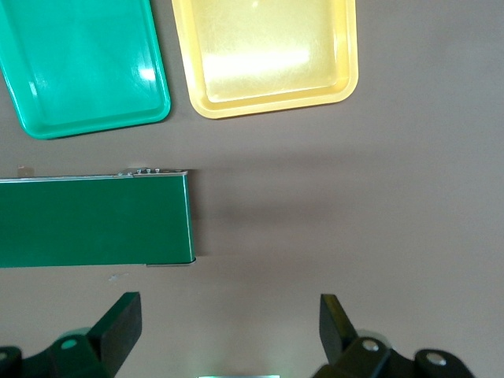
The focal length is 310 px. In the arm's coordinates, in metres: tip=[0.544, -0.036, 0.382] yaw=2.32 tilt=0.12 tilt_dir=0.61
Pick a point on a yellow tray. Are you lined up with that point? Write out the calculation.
Yellow tray: at (257, 55)
Spot straight below the gripper: (249, 172)
Gap right in the image: about 0.016 m
Gap up in the image: about 0.191 m
Image right, in the arm's axes = (cos(yaw), sin(yaw)) = (cos(2.32), sin(2.32)) = (-0.681, 0.732)
Image up, in the arm's axes = (-sin(yaw), cos(yaw)) = (-0.732, -0.681)
Move = gap right * image right + gap up * image up = 0.016 * (-0.681, 0.732) + 0.191 * (-0.732, -0.681) = (-0.151, -0.118) m
Goal = tip + move = (0.544, -0.036) + (-0.151, -0.118) = (0.393, -0.154) m
Distance to move = sqrt((-0.151)^2 + (-0.118)^2) = 0.192 m
Lined up (within 0.02 m)? 0.192 >= 0.02, so no
